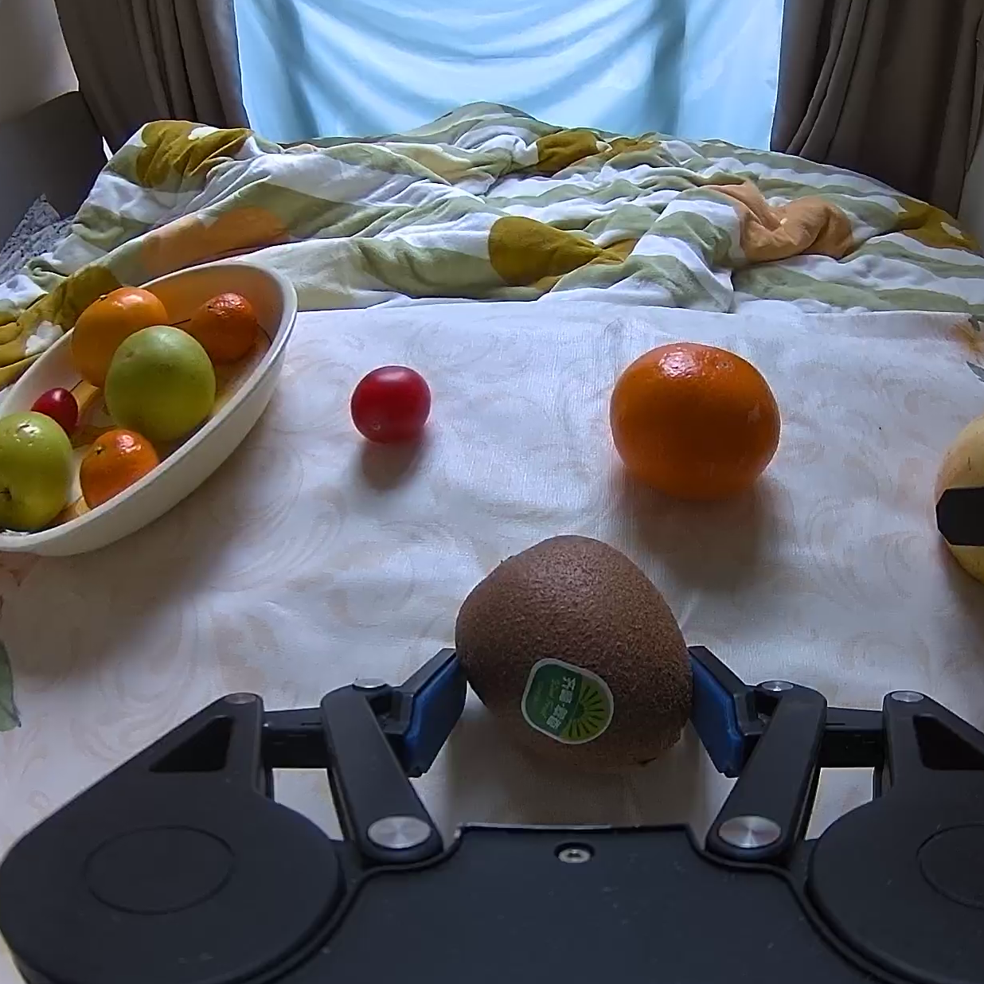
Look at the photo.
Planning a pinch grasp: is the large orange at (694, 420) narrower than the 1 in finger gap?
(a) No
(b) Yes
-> a
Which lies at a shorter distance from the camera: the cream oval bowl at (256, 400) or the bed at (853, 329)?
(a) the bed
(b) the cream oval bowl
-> b
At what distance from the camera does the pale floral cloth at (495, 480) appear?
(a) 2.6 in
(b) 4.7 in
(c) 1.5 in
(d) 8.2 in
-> d
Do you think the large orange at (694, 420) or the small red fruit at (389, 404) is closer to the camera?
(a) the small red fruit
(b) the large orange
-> b
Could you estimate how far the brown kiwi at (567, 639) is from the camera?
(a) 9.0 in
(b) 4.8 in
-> b
